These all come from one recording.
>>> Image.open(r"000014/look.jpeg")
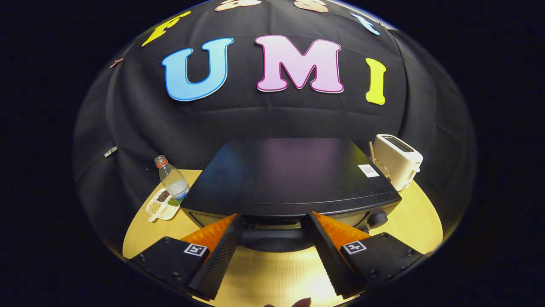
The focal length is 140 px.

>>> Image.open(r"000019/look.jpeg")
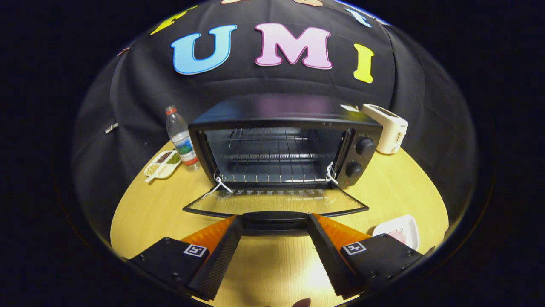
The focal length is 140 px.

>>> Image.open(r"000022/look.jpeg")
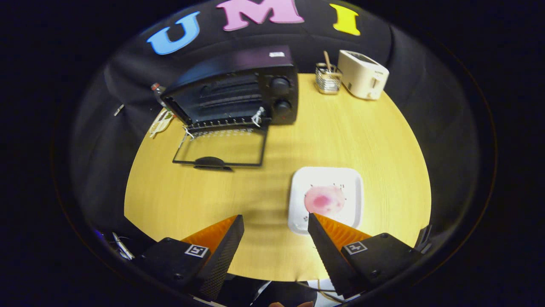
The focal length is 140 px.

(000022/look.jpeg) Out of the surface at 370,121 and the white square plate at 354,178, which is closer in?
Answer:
The white square plate at 354,178 is closest.
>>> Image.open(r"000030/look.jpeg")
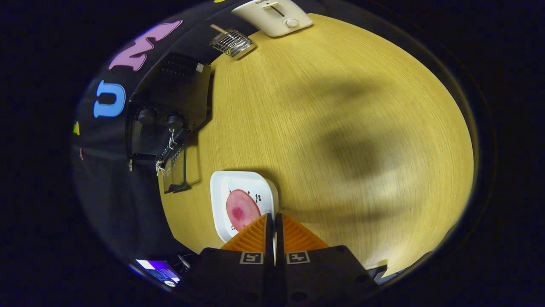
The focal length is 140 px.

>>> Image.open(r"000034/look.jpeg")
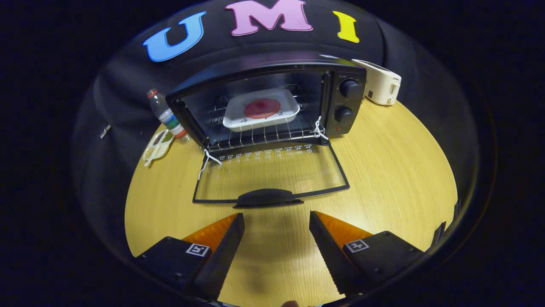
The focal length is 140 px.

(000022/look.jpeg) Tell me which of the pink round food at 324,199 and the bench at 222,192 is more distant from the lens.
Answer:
The bench is the more distant one.
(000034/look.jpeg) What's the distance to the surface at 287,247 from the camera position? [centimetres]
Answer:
Depth: 16.4 centimetres.
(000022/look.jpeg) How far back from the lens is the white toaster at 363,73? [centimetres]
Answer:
Depth: 29.0 centimetres.
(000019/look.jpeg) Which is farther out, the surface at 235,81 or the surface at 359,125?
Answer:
Looks like the surface at 235,81.
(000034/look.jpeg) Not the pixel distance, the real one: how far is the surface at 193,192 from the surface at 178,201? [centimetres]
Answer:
It comes to 5.3 centimetres.
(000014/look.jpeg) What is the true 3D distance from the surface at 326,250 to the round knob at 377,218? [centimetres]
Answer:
13.9 centimetres
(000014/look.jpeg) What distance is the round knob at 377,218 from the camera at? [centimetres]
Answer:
Around 14.4 centimetres.
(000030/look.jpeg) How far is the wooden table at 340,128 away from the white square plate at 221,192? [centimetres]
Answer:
approx 21.5 centimetres
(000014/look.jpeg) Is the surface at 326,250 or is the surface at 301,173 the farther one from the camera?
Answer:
The surface at 301,173 sits farther back.
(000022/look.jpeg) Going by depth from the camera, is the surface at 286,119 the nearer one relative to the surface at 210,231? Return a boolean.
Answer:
false
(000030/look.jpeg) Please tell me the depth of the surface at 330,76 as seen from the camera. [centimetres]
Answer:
I'd estimate 15.3 centimetres.
